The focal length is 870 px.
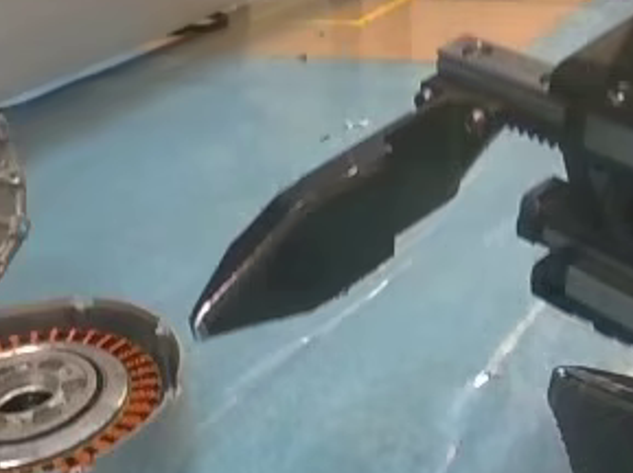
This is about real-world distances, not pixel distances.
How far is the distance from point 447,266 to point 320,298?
17.9 cm

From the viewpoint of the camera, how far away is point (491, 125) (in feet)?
0.604

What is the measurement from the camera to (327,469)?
242 mm

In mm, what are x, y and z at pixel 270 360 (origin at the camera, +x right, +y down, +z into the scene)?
(-16, 43, 297)

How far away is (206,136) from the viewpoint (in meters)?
0.532

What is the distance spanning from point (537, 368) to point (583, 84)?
0.475ft

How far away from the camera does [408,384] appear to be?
282mm

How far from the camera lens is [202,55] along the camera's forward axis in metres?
0.739

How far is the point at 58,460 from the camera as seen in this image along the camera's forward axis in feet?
0.694

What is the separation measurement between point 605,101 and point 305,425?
14.1 centimetres

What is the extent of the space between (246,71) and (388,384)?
17.22 inches

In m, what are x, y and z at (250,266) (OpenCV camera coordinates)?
(-0.013, 0.006, 0.167)

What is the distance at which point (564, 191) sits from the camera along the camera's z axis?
7.17 inches

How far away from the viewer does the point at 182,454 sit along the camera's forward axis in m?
0.233

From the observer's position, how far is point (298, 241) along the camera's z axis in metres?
0.172

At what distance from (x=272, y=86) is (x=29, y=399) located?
16.56 inches

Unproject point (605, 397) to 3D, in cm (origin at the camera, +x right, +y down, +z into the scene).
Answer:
(3.1, 1.8, 9.8)
